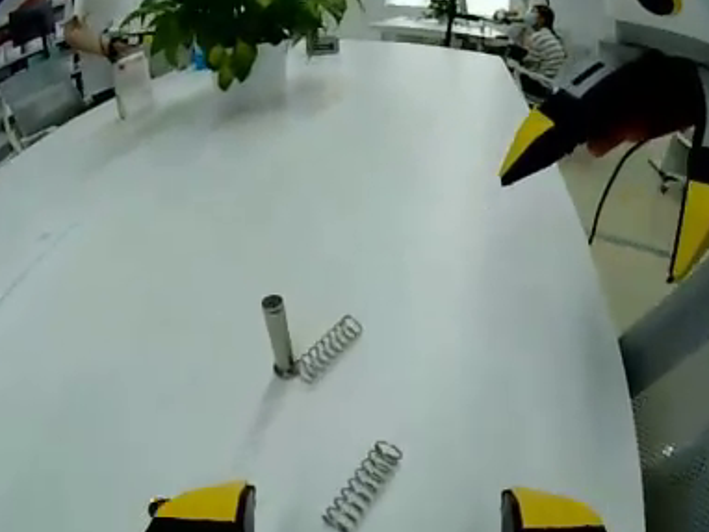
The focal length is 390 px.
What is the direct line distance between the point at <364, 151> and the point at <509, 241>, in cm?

23.8 cm

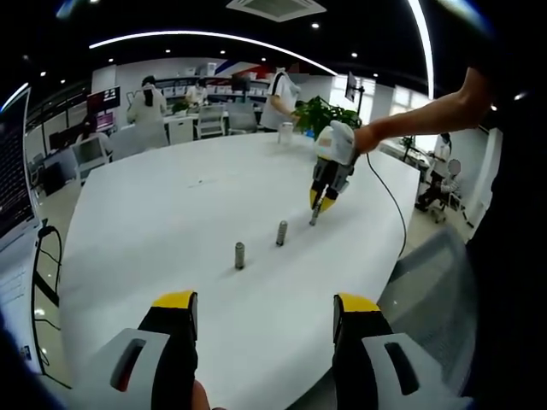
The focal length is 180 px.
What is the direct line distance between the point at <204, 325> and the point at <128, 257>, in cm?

21.7 cm

